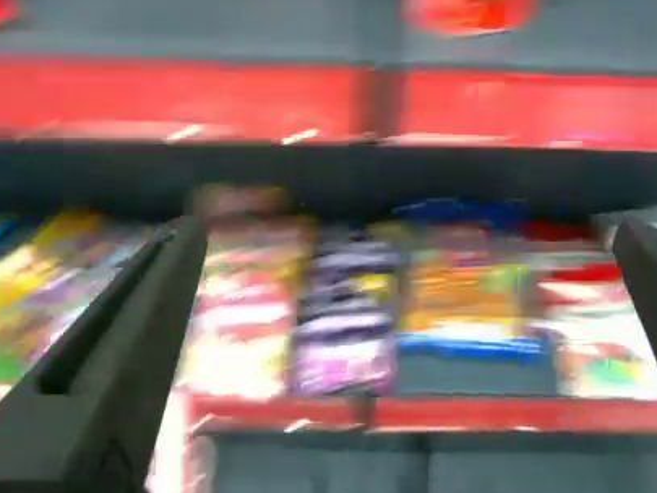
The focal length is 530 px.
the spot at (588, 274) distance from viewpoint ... 640 millimetres
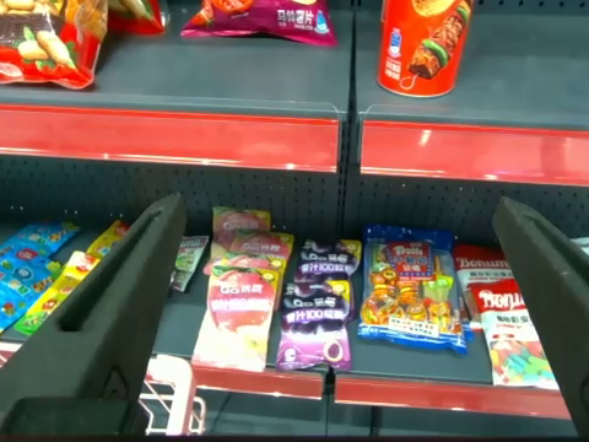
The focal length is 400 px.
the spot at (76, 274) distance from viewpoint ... 718 millimetres
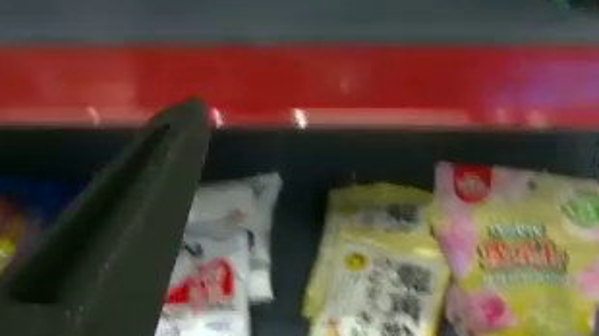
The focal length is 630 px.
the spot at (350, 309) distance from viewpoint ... 662 millimetres
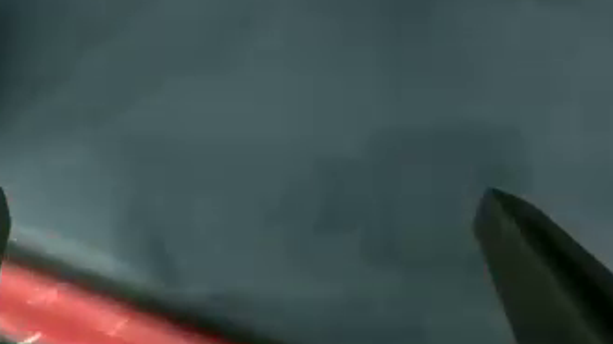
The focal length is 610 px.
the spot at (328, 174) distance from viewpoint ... 195 millimetres
